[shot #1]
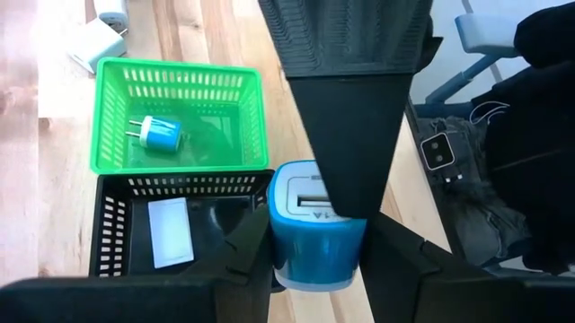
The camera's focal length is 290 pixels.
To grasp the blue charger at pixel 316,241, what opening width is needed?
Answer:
roughly 2.6 cm
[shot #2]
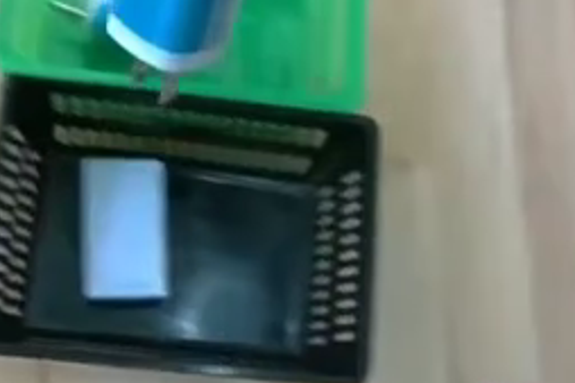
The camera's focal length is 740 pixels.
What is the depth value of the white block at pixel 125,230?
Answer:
roughly 32.0 cm
